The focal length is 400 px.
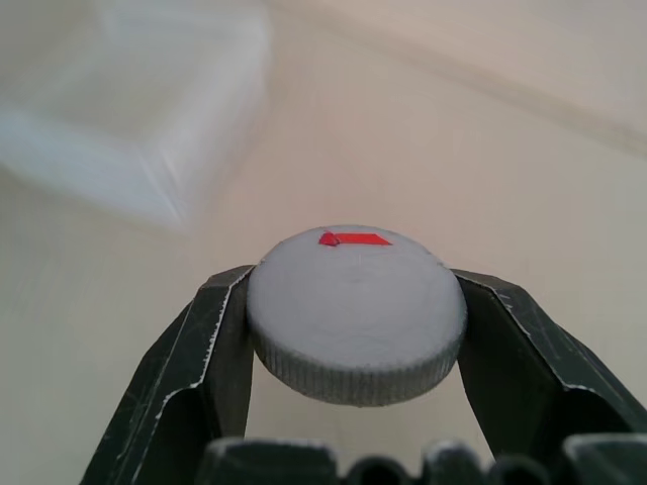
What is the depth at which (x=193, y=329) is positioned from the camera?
6.7cm

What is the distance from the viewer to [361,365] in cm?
6.9

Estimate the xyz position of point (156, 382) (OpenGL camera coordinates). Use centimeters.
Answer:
(-2.5, -2.1, -6.0)

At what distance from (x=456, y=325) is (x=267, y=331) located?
0.037m

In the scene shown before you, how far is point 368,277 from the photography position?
8.5 centimetres

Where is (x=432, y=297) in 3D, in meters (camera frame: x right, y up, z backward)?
(0.023, -0.011, -0.081)

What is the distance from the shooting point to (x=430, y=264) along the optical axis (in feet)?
0.292

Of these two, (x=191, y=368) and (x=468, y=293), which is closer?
(x=191, y=368)

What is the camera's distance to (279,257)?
0.093 meters

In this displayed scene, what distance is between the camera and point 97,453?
5.5 cm

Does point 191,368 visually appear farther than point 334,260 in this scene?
No

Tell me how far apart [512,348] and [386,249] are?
34mm

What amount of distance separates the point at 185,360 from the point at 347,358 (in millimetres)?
27

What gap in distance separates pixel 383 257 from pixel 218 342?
0.137 ft

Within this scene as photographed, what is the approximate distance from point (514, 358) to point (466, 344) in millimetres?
17

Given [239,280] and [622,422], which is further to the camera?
[239,280]

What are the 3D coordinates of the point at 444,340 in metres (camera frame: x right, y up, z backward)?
(0.023, -0.018, -0.074)

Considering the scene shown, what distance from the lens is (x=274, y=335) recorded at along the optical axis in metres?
0.075

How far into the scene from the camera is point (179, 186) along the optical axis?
0.556 feet

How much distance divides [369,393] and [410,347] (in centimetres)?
1.1

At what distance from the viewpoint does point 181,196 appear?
173mm
